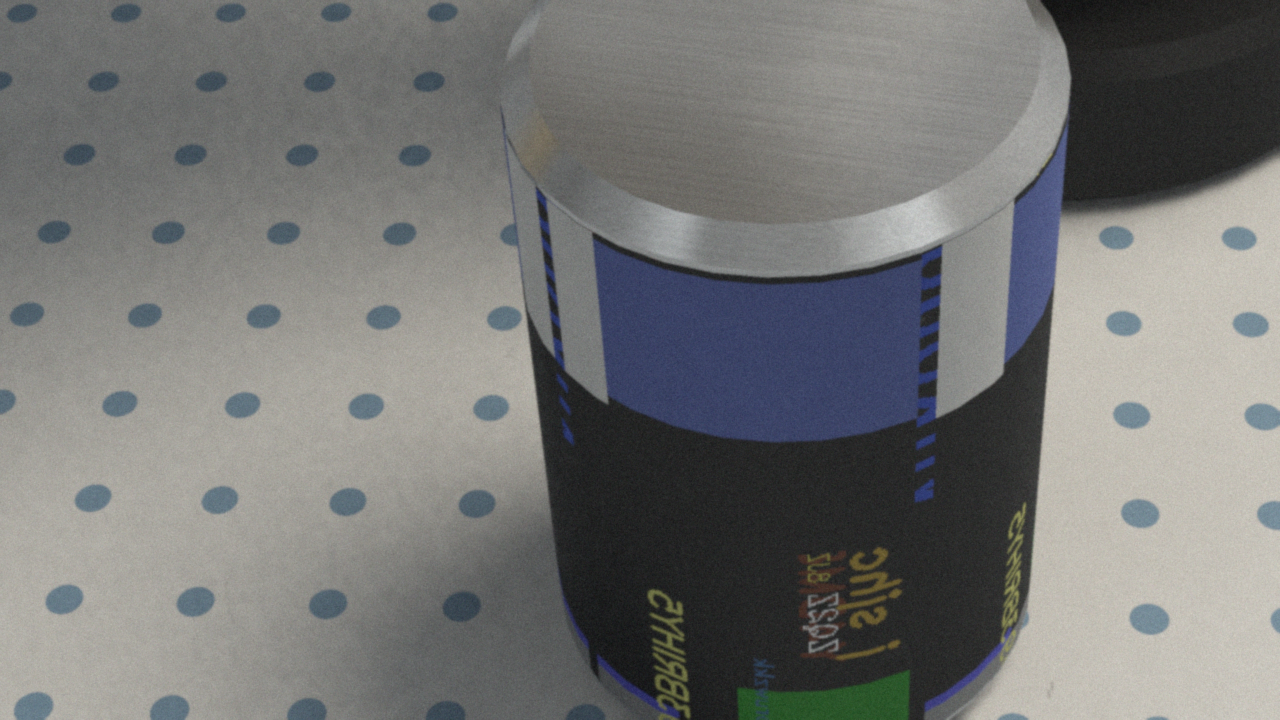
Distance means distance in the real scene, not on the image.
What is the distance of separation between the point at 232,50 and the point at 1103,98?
0.18 m

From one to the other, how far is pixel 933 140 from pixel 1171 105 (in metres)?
0.14

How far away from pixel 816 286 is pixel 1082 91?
0.496 ft

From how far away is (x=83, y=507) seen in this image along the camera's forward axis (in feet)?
1.42

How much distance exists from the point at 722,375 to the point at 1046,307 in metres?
0.05

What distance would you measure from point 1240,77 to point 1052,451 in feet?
0.26

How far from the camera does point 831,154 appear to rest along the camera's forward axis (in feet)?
1.04

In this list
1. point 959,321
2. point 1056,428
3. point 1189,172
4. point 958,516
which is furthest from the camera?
point 1189,172

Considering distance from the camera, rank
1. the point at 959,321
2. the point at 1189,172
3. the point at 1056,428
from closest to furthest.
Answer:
the point at 959,321 < the point at 1056,428 < the point at 1189,172

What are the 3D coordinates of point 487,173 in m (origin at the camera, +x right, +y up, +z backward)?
(-0.029, 0.035, -0.486)

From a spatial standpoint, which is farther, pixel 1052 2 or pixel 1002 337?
pixel 1052 2

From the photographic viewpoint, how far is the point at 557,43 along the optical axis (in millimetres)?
337

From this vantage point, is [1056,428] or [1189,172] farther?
[1189,172]

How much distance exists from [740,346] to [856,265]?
19 mm

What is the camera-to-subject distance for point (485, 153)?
0.49 m

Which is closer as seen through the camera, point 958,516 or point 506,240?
point 958,516

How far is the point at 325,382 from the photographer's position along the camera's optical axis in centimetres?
45.0

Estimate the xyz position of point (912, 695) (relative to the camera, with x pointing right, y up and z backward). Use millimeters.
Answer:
(40, -49, -377)

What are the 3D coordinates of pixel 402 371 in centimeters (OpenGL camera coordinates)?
(-4.1, -0.2, -45.1)

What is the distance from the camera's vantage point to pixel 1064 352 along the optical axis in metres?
0.45

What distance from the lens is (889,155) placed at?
1.043ft

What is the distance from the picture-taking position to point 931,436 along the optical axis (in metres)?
0.34

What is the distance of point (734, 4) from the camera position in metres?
0.34
